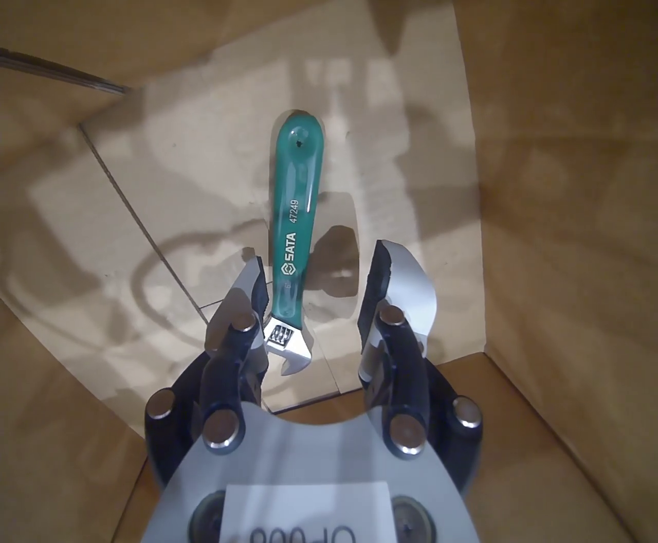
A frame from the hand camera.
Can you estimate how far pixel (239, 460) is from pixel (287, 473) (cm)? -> roughly 1.5 cm
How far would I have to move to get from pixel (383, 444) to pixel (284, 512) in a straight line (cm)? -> roughly 3.3 cm
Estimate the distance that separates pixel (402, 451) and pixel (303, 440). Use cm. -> roughly 3.0 cm
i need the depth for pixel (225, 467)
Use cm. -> roughly 7.0 cm
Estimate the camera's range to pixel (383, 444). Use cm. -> roughly 7.5 cm
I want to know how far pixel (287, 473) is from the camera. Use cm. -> roughly 6.9 cm
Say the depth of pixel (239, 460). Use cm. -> roughly 7.1 cm
